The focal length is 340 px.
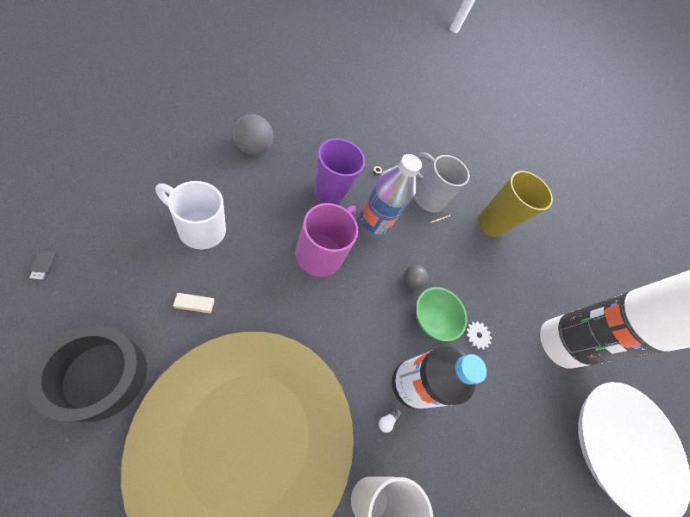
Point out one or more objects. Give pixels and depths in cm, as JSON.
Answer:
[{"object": "bowl", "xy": [634, 452], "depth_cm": 54.2}, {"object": "bottle", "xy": [437, 378], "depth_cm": 39.0}, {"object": "mug", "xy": [328, 234], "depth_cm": 56.7}]

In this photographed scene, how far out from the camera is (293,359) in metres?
0.460

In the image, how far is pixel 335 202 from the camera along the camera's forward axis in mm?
593

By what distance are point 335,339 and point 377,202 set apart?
8.58 inches

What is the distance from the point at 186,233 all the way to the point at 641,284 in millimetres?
899

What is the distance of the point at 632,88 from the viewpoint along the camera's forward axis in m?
1.139

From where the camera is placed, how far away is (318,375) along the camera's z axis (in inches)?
18.05

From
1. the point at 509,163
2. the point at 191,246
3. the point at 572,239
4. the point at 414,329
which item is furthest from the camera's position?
the point at 509,163

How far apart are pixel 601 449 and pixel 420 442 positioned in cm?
30.8

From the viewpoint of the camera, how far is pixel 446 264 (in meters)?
0.615

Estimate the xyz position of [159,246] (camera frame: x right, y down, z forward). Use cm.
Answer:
(-27.1, -1.7, 49.4)

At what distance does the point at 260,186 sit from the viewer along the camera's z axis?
1.918ft

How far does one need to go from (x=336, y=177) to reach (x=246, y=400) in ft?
1.112

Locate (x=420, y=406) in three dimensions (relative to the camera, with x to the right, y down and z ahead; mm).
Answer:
(101, 198, 453)

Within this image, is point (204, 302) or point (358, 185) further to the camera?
point (358, 185)

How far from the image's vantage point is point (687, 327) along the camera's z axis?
0.403 m

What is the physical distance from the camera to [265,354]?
0.455m

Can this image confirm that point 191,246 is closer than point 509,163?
Yes
